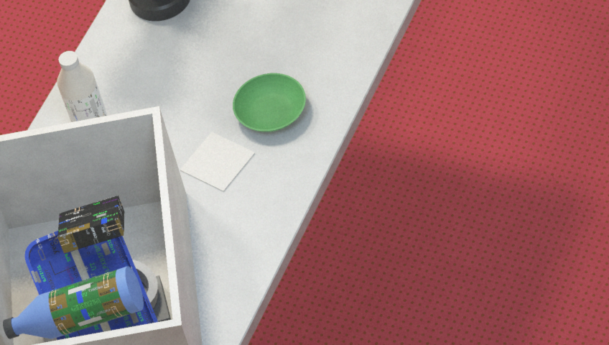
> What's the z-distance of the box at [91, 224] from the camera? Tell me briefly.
Approximately 310 cm.
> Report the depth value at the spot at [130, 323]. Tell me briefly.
The camera is 317 cm from the spot at [130, 323].
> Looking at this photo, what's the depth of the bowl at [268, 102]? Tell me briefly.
It's 347 cm away.
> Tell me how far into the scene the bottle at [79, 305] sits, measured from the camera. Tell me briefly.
The depth is 308 cm.
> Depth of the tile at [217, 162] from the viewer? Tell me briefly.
Close to 341 cm.
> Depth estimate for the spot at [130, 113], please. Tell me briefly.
I'd say 321 cm.
